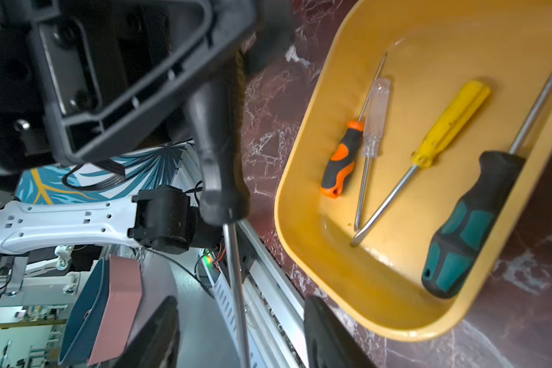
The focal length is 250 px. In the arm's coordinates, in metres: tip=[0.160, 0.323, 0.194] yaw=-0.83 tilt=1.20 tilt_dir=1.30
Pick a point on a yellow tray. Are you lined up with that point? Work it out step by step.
Yellow tray: pixel (481, 14)
Where the gripper would land if it went straight down: (427, 304)
Error right in the image: about 0.092 m
Error up in the image: about 0.192 m
Image right, in the arm's axes = (cos(yaw), sin(yaw)) = (cos(-0.83), sin(-0.83)) = (0.675, -0.738)
Image up, in the arm's axes = (-sin(yaw), cos(yaw)) = (0.738, 0.675)
Move = error right * image right + error up * image up = 0.092 * (0.675, -0.738) + 0.192 * (0.738, 0.675) = (0.204, 0.062) m
Goal = tip + move = (0.160, 0.323) + (0.204, 0.062) = (0.364, 0.385) m
Distance to move = sqrt(0.204^2 + 0.062^2) = 0.213 m
Lined up (within 0.02 m)? 0.213 >= 0.02, so no
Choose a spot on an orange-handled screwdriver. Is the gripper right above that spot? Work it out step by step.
Orange-handled screwdriver: pixel (340, 164)
Where the gripper would land if it went straight down: (427, 304)
Error right in the image: about -0.041 m
Error up in the image: about 0.119 m
Image right, in the arm's axes = (cos(yaw), sin(yaw)) = (cos(-0.83), sin(-0.83)) = (0.675, -0.738)
Image up, in the arm's axes = (-sin(yaw), cos(yaw)) = (0.738, 0.675)
Move = error right * image right + error up * image up = -0.041 * (0.675, -0.738) + 0.119 * (0.738, 0.675) = (0.060, 0.111) m
Goal = tip + move = (0.160, 0.323) + (0.060, 0.111) = (0.220, 0.434) m
Distance to move = sqrt(0.060^2 + 0.111^2) = 0.126 m
Lined up (within 0.02 m)? 0.126 >= 0.02, so no
